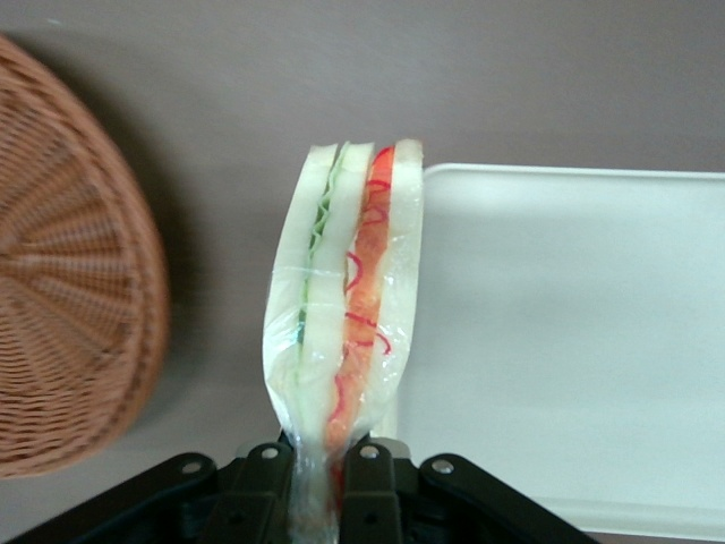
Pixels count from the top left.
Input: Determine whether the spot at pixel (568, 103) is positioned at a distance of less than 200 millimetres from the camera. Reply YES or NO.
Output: NO
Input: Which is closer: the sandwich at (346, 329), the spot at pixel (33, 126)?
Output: sandwich at (346, 329)
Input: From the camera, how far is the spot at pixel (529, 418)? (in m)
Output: 0.317
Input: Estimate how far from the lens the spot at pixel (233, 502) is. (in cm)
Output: 9.0
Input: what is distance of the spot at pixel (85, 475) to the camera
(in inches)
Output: 14.1
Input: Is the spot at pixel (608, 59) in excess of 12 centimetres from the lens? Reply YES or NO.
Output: YES
